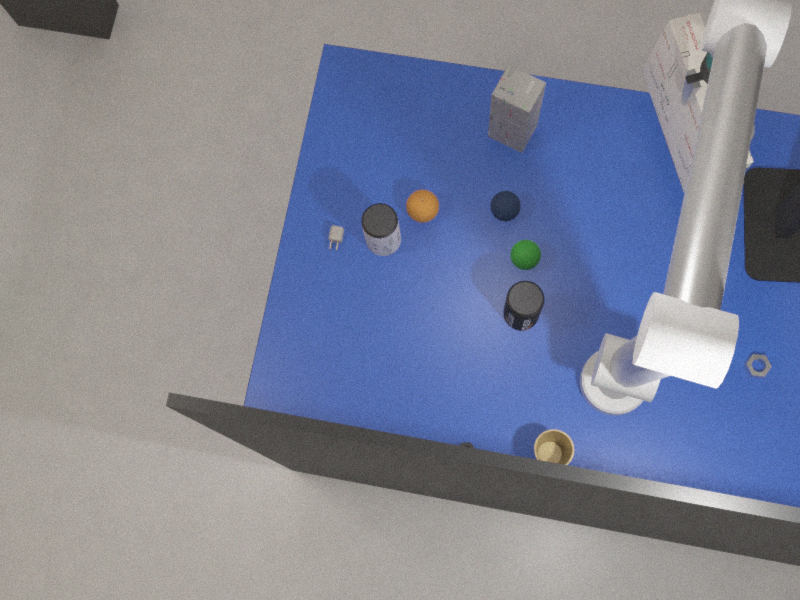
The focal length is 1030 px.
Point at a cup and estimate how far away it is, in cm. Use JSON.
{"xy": [554, 447], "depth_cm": 184.2}
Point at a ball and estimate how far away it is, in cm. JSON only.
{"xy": [505, 206], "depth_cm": 189.9}
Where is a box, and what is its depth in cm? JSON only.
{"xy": [515, 108], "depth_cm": 181.0}
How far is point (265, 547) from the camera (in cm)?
258.4
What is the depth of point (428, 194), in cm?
191.5
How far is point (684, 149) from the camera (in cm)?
182.9
